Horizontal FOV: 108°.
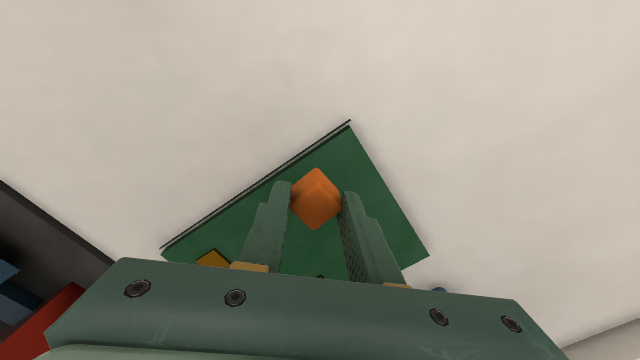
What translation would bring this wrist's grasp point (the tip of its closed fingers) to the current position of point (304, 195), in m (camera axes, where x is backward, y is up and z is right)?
(0.013, 0.004, -0.006)

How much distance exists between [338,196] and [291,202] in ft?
0.101

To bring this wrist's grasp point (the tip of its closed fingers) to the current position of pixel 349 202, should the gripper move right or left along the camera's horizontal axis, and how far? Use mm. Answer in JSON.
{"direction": "right", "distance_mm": 20}

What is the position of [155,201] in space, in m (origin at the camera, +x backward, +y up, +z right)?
(-0.241, -0.022, -0.168)

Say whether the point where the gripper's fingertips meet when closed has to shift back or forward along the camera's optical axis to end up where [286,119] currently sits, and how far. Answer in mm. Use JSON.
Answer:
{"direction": "forward", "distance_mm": 63}

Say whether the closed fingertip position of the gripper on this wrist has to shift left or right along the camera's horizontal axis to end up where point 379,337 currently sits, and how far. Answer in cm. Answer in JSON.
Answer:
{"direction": "right", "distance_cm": 1.6}

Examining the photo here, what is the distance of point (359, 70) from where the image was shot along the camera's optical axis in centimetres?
20.1

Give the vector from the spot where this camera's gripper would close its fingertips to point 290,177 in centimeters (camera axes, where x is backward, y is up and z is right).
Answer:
(-7.3, 1.5, -2.5)

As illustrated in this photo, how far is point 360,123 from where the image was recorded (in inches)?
8.65

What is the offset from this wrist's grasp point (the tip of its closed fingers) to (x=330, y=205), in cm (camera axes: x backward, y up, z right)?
(1.0, -0.3, 1.0)

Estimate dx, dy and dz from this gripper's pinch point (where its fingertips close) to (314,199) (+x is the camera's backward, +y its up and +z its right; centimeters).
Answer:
(1.2, 0.1, 0.0)

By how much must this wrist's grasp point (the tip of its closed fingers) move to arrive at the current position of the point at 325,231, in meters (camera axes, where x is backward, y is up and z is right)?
(-0.100, -0.042, 0.009)

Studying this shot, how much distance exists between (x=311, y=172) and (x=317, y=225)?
0.112ft

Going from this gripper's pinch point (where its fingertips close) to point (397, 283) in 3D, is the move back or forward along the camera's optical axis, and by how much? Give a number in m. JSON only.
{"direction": "back", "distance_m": 0.067}

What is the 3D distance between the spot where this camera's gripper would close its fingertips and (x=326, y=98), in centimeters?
10.3

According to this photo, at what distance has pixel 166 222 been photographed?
252mm

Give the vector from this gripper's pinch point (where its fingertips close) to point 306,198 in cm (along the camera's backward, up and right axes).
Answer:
(1.3, 0.2, -0.5)

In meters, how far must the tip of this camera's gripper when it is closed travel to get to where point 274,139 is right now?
0.095

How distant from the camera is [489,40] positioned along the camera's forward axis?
0.197m
